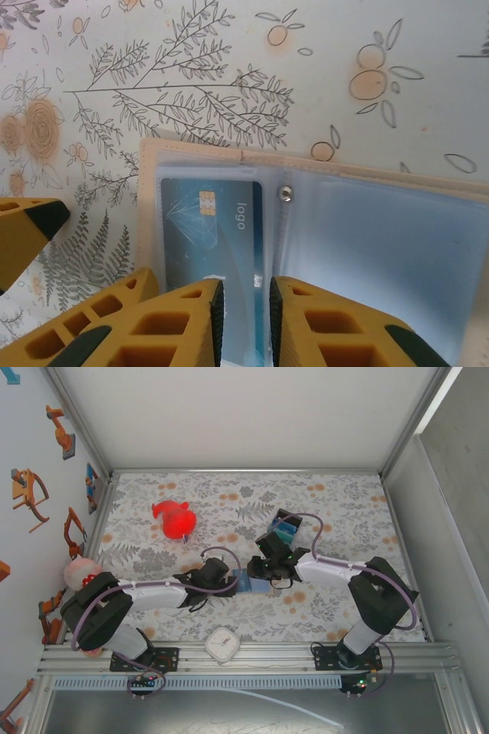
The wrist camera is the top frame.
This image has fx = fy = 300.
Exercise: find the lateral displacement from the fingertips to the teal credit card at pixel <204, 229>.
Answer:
left by 0.019 meters
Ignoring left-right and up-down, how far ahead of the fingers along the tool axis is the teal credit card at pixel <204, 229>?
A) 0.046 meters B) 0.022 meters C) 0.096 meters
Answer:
A
